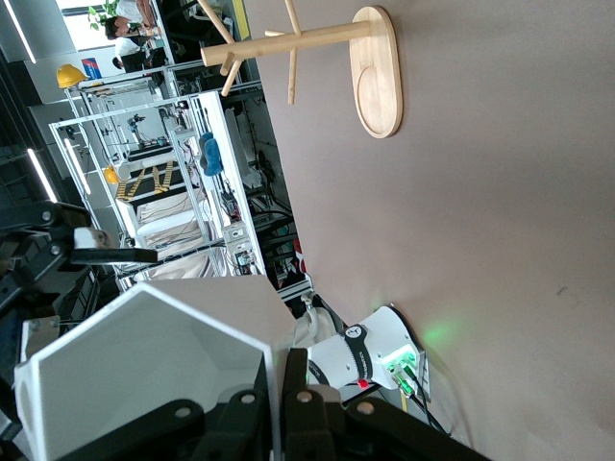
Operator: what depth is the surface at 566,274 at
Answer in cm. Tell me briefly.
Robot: The z-distance from the camera to the surface at 566,274 is 46.4cm.
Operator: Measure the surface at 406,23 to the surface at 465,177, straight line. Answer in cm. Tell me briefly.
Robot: The surface at 406,23 and the surface at 465,177 sit about 26.0cm from each other.
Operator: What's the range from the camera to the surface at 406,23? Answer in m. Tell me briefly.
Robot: From where the picture was taken, the surface at 406,23 is about 0.582m away.
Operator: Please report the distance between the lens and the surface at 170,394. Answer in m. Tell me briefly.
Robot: The surface at 170,394 lies at roughly 0.174m from the camera.
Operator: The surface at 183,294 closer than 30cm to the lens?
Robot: Yes.
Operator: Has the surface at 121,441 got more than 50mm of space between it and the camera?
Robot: Yes.
